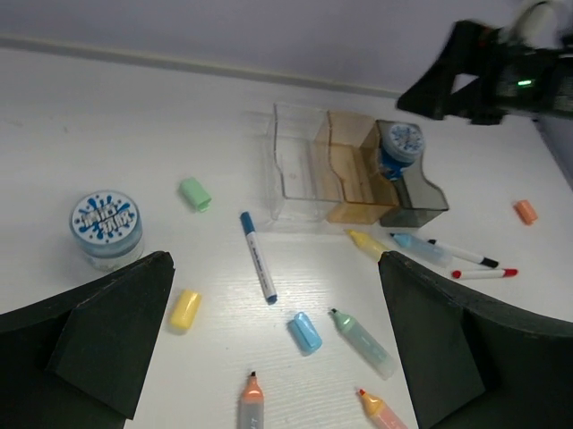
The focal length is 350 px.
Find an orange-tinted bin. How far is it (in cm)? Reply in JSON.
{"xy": [349, 174], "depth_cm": 55.5}
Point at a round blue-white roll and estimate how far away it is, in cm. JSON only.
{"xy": [105, 223], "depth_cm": 33.7}
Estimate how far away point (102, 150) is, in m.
0.449
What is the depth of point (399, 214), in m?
0.495
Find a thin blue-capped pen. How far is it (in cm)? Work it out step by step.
Pixel: (258, 257)
Edge pixels: (242, 212), (273, 303)
Span in pixels = sqrt((273 - 242)^2 + (303 - 212)^2) = 96 px
Real span ≈ 12.3 cm
Depth = focal length * real span / span in pixels = 350 * 12.3 / 96 = 44.8 cm
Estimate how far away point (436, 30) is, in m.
0.607
